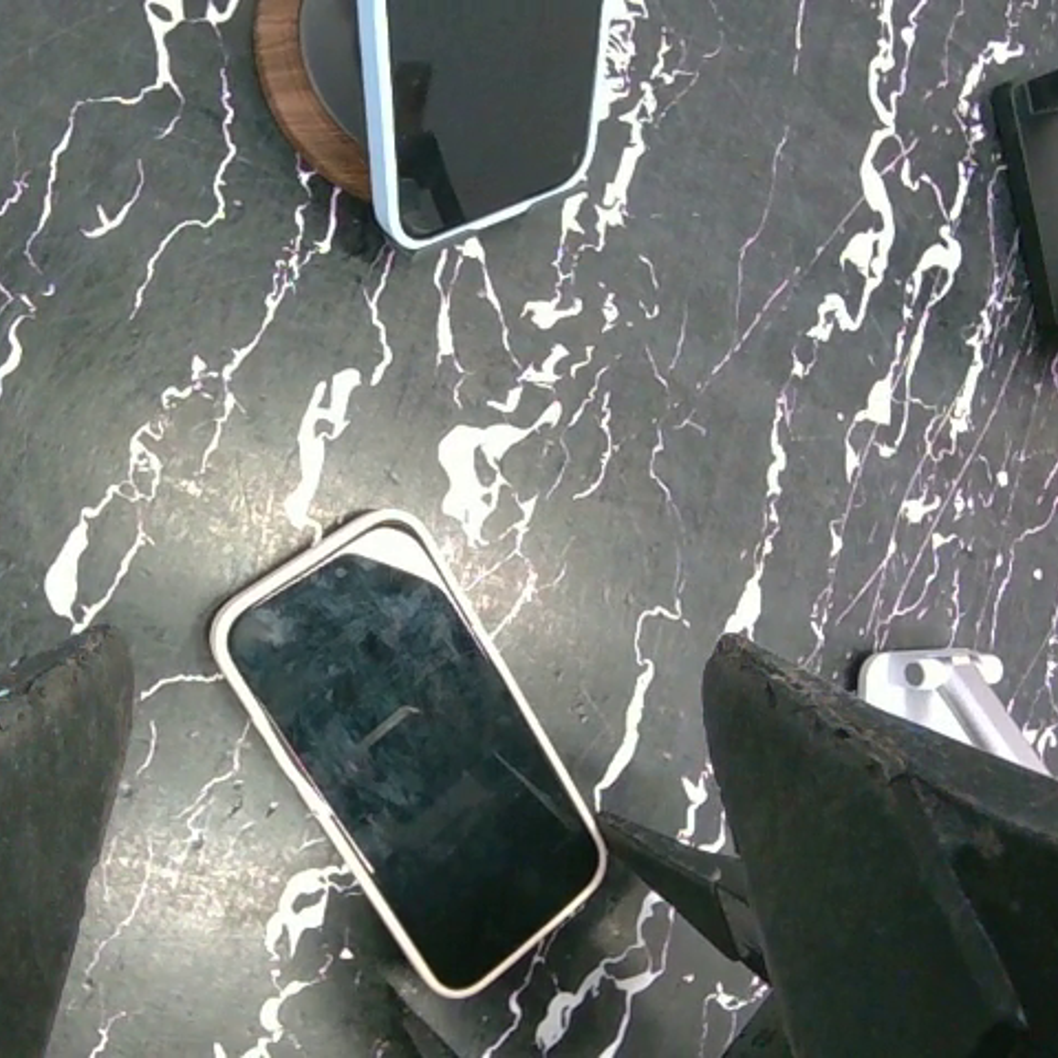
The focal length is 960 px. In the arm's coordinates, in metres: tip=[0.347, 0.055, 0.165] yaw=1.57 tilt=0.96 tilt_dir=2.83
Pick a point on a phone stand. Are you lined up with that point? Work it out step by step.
Phone stand: at (1054, 111)
Spot straight below the gripper: (223, 607)
Offset right in the image ≈ 0.361 m
Offset up in the image ≈ 0.212 m
Image right, in the arm's axes = (cos(yaw), sin(yaw)) = (cos(1.57), sin(1.57)) = (0.001, 1.000)
Image up, in the arm's axes = (-sin(yaw), cos(yaw)) = (-1.000, 0.001)
Move = offset right × image right + offset up × image up = 0.361 × (0.001, 1.000) + 0.212 × (-1.000, 0.001) = (-0.212, 0.361) m
Goal = tip + move = (0.347, 0.055) + (-0.212, 0.361) = (0.135, 0.416) m
Distance to move = √((-0.212)² + 0.361²) = 0.419 m
Lined up (within 0.02 m)? 0.419 ≥ 0.02, so no
